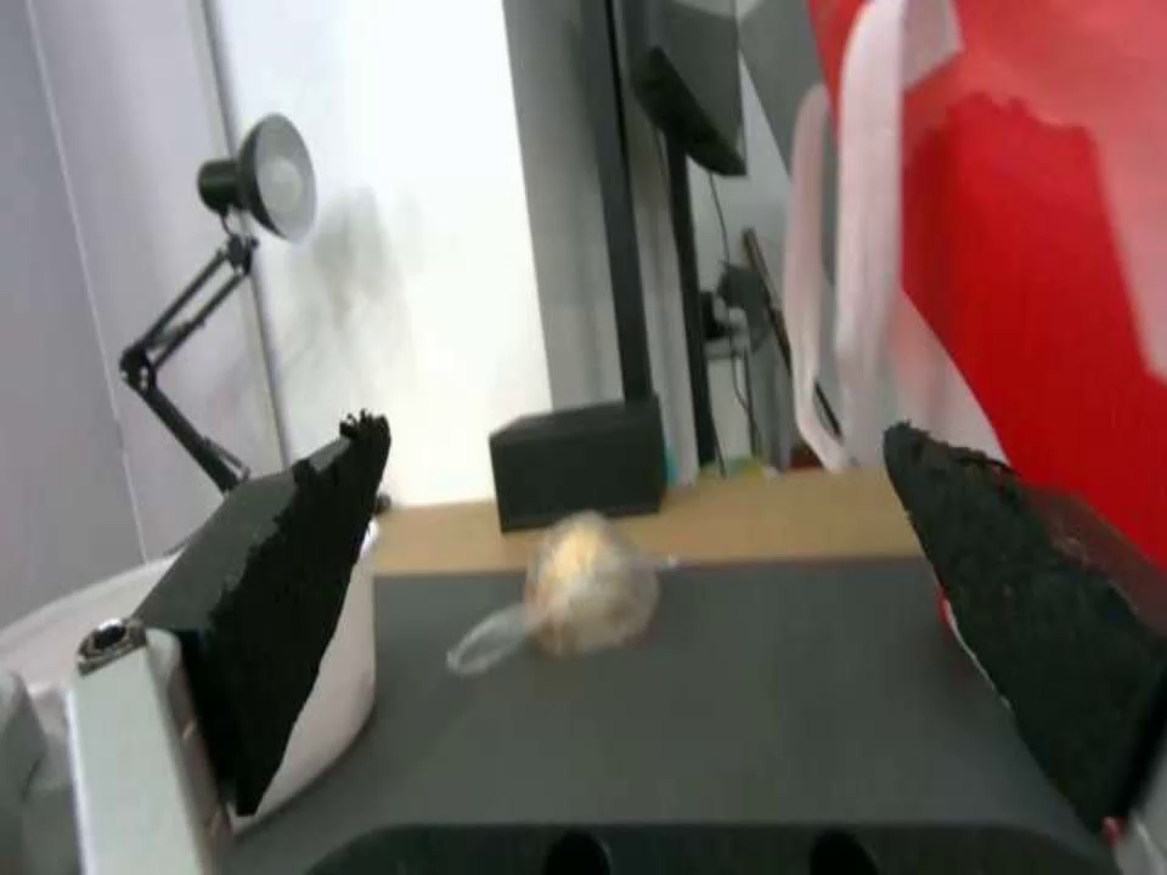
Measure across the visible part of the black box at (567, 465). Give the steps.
True size ~ 20.8 cm
Edges: (494, 475), (664, 453)
Size in the image = sqrt((664 - 494)**2 + (475 - 453)**2) = 171 px
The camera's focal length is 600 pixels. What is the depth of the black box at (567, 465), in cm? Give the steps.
Depth = focal length * true size / size in the image = 600 * 20.8 / 171 = 73.0 cm
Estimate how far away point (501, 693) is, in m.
0.418
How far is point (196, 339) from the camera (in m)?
1.055
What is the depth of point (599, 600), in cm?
43.6
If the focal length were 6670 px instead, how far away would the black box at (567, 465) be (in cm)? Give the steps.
Depth = focal length * true size / size in the image = 6670 * 20.8 / 171 = 811.3 cm
